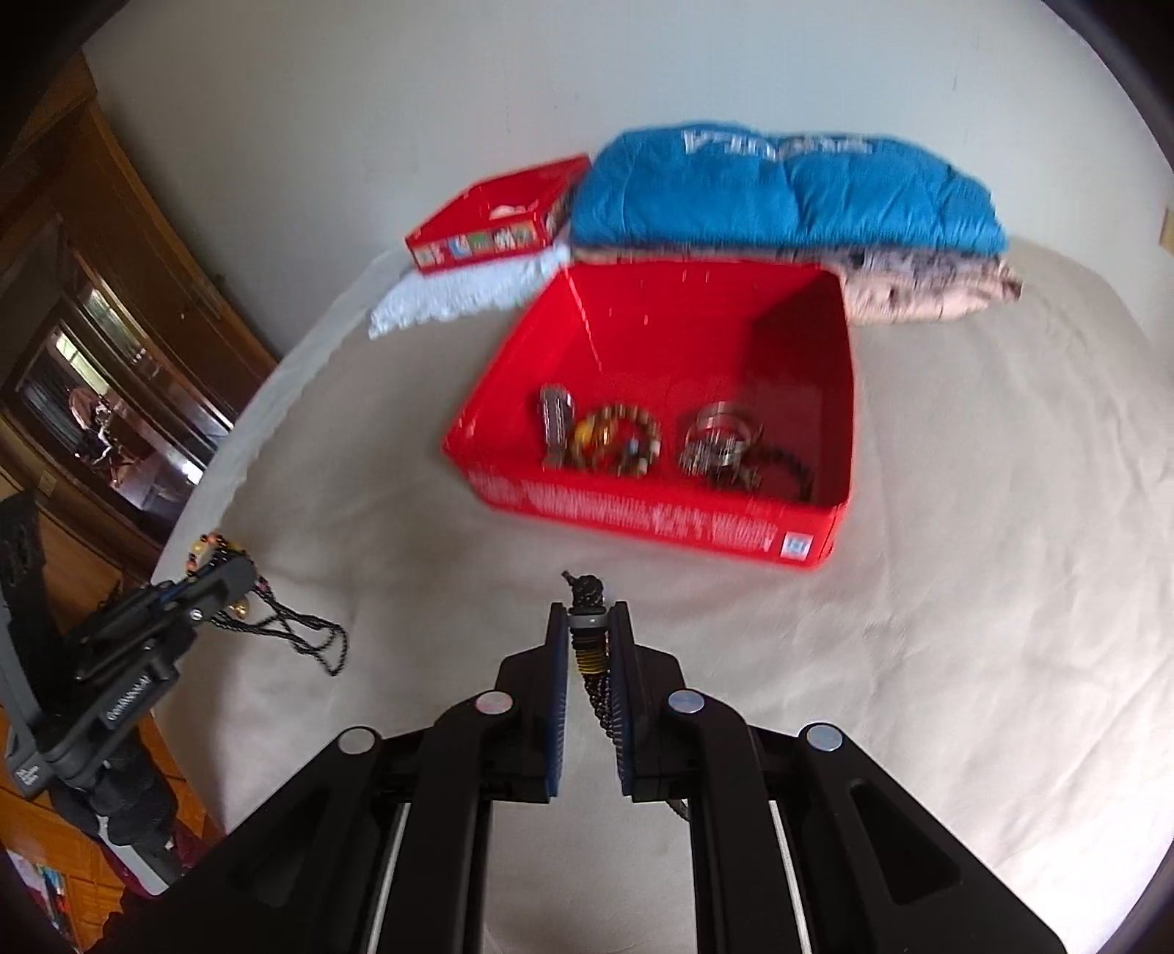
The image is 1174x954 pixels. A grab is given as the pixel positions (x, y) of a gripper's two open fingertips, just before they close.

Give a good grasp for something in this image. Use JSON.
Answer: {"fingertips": [[646, 473], [655, 562]]}

